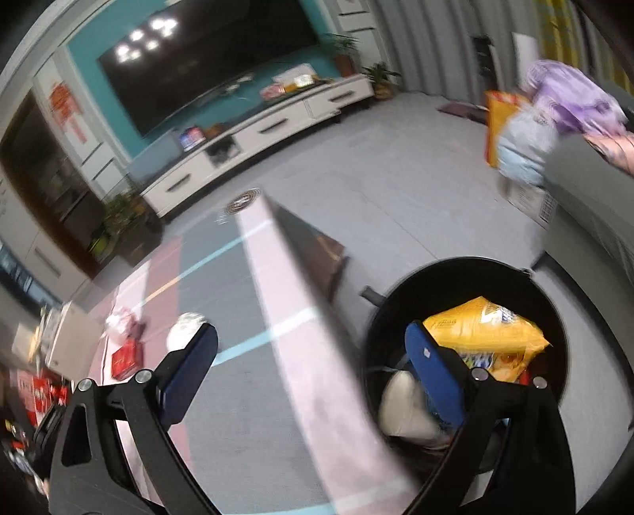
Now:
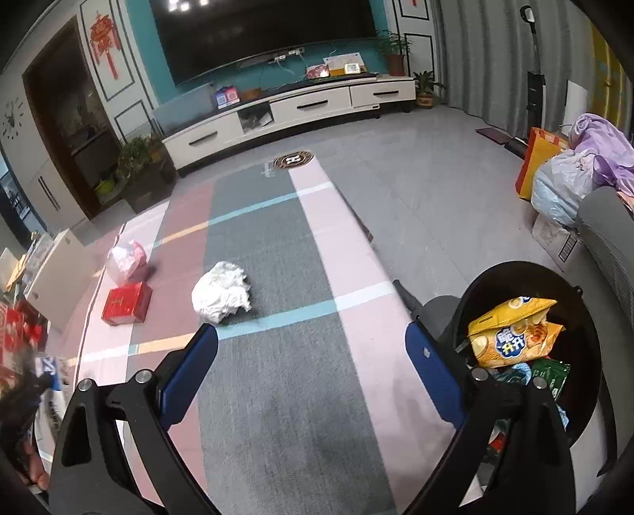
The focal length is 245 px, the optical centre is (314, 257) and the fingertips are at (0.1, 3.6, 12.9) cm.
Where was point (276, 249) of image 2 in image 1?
[228, 292]
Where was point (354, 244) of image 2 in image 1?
[284, 278]
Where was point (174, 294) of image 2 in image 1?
[161, 344]
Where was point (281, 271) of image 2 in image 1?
[232, 311]
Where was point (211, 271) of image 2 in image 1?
[179, 322]
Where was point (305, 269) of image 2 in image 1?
[250, 306]
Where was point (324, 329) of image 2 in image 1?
[264, 355]
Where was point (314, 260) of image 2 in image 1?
[256, 297]
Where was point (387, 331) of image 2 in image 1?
[310, 351]
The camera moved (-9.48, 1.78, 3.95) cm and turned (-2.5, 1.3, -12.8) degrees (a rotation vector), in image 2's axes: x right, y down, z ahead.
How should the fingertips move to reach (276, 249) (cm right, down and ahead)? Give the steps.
In image 1: (228, 292)
Lens distortion: too large to triangulate
Depth: about 30.3 cm
Right of the camera = (x - centre x) * depth / focal length = (276 - 314) * 30.3 / 245 = -4.7 cm
Down from the camera = (y - centre y) * depth / focal length = (249 - 257) * 30.3 / 245 = -1.0 cm
From the fingertips = (right, down, depth) - fingertips = (-4.7, -1.0, 30.3) - (0.1, 3.6, 12.9) = (-4.8, -4.6, 17.4) cm
Would closing now pinch that exact spot? no
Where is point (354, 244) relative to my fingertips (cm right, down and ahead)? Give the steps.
In image 1: (284, 278)
Lens distortion: small
Corrected for the turn = (284, 278) rotated by (2.5, -1.3, 12.8) degrees = (276, 260)
Disparity in x = 276 - 354 = -78 px
Pixels from centre = 276 - 314 = -38 px
Depth = (focal length * move right - pixels from centre * move ahead) / disparity = (245 * (-9.48) - (-38) * 3.95) / (-78) = (-2322.6 - (-150.1)) / (-78) = -2172.5 / (-78) = 27.9 cm
Right of the camera = (x - centre x) * depth / focal length = (354 - 314) * 27.9 / 245 = 4.6 cm
Down from the camera = (y - centre y) * depth / focal length = (244 - 257) * 27.9 / 245 = -1.5 cm
From the fingertips = (right, down, depth) - fingertips = (4.6, -1.5, 27.9) - (0.1, 3.6, 12.9) = (4.5, -5.1, 15.0) cm
Would closing now pinch that exact spot? no
